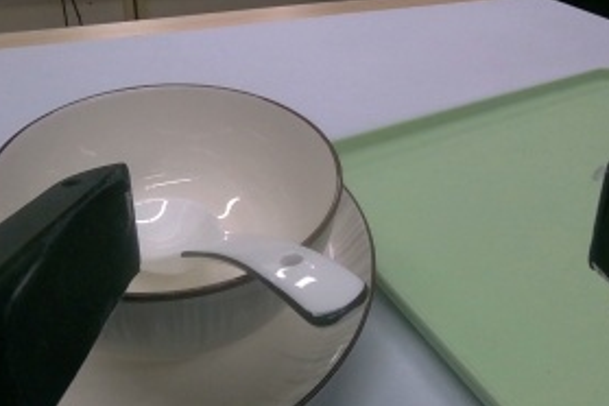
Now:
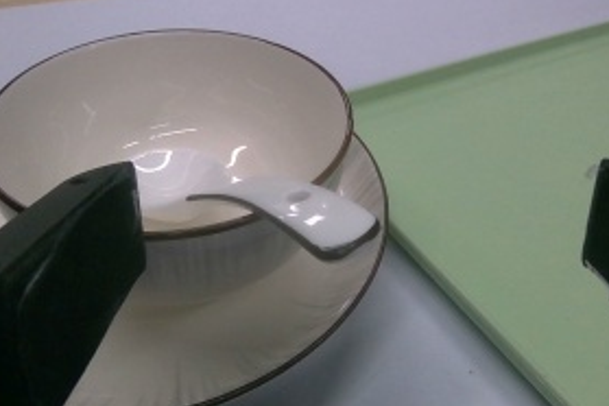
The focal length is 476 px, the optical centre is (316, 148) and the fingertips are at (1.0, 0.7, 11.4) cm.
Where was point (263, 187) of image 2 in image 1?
[255, 246]
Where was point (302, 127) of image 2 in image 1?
[293, 182]
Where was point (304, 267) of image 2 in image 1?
[293, 319]
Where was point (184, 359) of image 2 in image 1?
out of view
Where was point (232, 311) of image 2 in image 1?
[222, 363]
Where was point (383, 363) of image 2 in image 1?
out of view
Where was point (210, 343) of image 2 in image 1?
[200, 397]
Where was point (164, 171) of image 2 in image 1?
[159, 221]
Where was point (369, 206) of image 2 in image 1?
[356, 259]
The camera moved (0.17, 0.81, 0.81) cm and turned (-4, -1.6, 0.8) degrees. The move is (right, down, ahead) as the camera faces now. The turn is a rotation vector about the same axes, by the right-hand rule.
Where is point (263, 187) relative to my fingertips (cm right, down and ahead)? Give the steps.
Match in image 1: (255, 246)
Lens distortion: small
Without the rotation = (255, 246) rotated by (4, 1.6, -0.8) degrees = (270, 212)
Parallax in y = 212 - 187 = 25 px
Pixels from centre = 212 - 148 = 64 px
Depth = (focal length × move down - pixels from centre × move ahead) / parallax = (476 × 0.81 - 64 × 0.81) / 25 = (385.56 - 51.84) / 25 = 333.72 / 25 = 13.3 cm
Right of the camera = (x - centre x) × depth / focal length = (263 - 316) × 13.3 / 476 = -1.5 cm
Down from the camera = (y - centre y) × depth / focal length = (187 - 148) × 13.3 / 476 = 1.1 cm
From the fingertips = (right, down, depth) - fingertips = (-1.5, 1.1, 13.3) - (1.0, 0.7, 11.4) = (-2.5, 0.4, 1.9) cm
Would closing now pinch that exact spot? no
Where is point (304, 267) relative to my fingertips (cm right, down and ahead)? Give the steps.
Match in image 1: (293, 319)
Lens distortion: small
Without the rotation = (293, 319) rotated by (4, 1.6, -0.8) degrees = (309, 282)
Parallax in y = 282 - 267 = 15 px
Pixels from centre = 282 - 148 = 134 px
Depth = (focal length × move down - pixels from centre × move ahead) / parallax = (476 × 0.81 - 134 × 0.81) / 15 = (385.56 - 108.54) / 15 = 277.02 / 15 = 18.5 cm
Right of the camera = (x - centre x) × depth / focal length = (304 - 316) × 18.5 / 476 = -0.5 cm
Down from the camera = (y - centre y) × depth / focal length = (267 - 148) × 18.5 / 476 = 4.6 cm
From the fingertips = (right, down, depth) - fingertips = (-0.5, 4.6, 18.5) - (1.0, 0.7, 11.4) = (-1.5, 3.9, 7.1) cm
Would closing now pinch that exact spot? no
